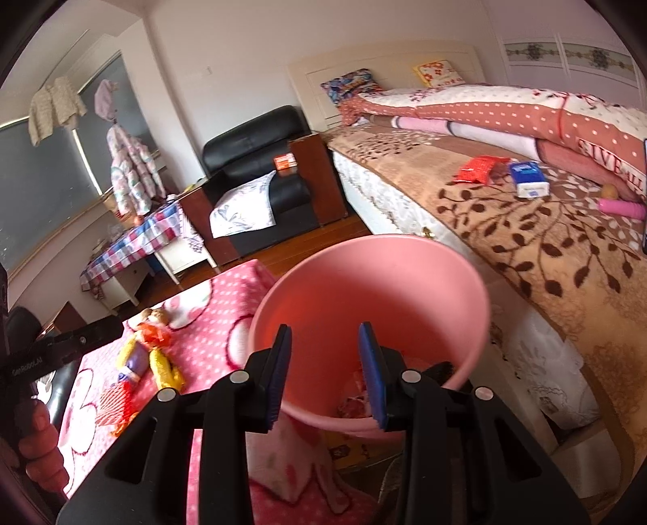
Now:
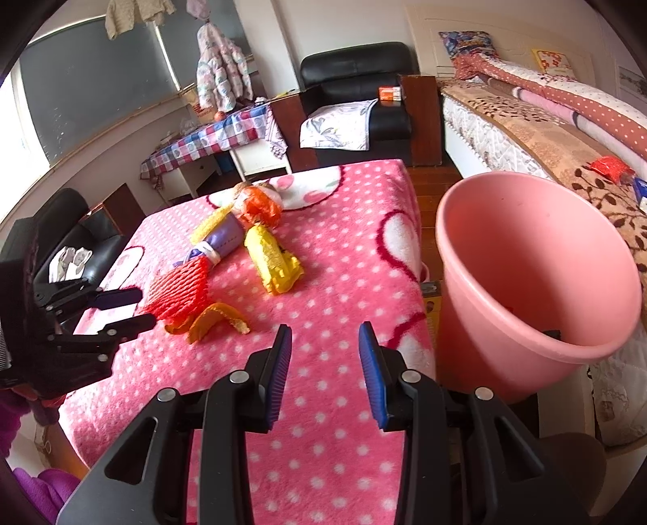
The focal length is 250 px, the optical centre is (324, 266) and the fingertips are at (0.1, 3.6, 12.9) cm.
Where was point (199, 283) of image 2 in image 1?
[125, 401]
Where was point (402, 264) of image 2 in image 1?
[237, 367]
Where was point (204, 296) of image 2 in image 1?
[130, 409]
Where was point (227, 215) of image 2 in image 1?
[135, 344]
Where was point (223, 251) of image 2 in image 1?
[139, 371]
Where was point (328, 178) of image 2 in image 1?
[203, 293]
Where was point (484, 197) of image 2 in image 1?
[318, 276]
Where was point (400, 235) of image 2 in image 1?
[239, 341]
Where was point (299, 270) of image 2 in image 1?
[180, 381]
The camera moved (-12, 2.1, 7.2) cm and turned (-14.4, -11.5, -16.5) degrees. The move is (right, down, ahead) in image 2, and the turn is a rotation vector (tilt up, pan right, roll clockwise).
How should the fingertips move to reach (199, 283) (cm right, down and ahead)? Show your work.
Match in image 1: (125, 401)
Lens distortion: too large to triangulate
Estimated depth ≈ 20.2 cm
Right of the camera ≈ -11.1 cm
Down from the camera ≈ 1.5 cm
From the fingertips = (right, down, depth) - fingertips = (-11.1, 1.5, 20.2) - (0.1, 3.6, 12.9) = (-11.2, -2.1, 7.3) cm
Between the fingers? no
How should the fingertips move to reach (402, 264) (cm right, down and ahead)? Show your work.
Match in image 1: (237, 367)
Lens distortion: too large to triangulate
Estimated depth ≈ 19.3 cm
Right of the camera ≈ 6.2 cm
Down from the camera ≈ -0.1 cm
From the fingertips = (right, down, depth) - fingertips = (6.2, -0.1, 19.3) - (0.1, 3.6, 12.9) = (6.1, -3.7, 6.4) cm
Between the fingers? no
